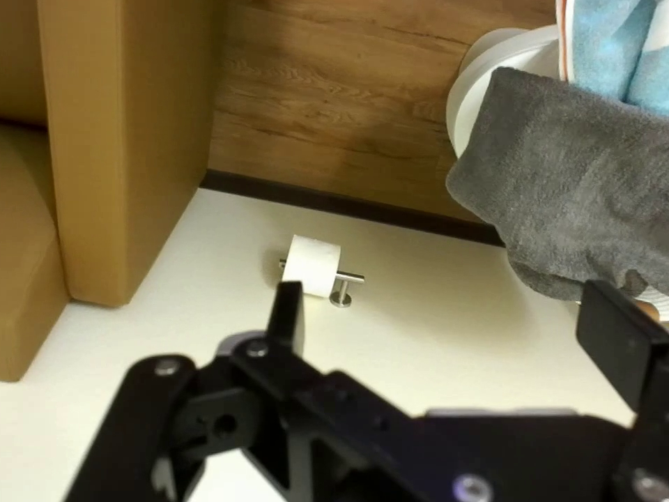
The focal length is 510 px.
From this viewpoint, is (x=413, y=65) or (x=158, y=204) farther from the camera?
(x=413, y=65)

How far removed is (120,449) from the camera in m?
0.086

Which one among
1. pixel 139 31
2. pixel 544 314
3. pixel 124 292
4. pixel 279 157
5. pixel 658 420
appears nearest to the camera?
pixel 658 420

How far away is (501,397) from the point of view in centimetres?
102.0

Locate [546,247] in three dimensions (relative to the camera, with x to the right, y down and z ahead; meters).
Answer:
(0.285, -0.005, 0.678)

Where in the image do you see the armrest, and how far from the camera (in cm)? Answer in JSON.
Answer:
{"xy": [86, 153], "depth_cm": 73.9}

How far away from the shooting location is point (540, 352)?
1.162 metres

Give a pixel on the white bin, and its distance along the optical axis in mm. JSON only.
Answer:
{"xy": [460, 112], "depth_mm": 940}

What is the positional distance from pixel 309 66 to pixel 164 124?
22.74 inches

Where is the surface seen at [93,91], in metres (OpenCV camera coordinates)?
(-0.320, -0.212, 0.690)

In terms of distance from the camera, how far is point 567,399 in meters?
1.061

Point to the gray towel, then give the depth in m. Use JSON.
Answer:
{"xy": [617, 182], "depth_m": 0.648}

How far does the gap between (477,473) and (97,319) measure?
982 mm

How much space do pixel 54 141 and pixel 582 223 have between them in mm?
739

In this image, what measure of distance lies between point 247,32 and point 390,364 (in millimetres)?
920

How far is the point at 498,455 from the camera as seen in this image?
0.085 meters

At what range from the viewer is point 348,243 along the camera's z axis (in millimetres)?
1337

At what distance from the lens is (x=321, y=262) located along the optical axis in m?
1.041

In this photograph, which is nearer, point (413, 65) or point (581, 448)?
point (581, 448)

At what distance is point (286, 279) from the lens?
1042mm
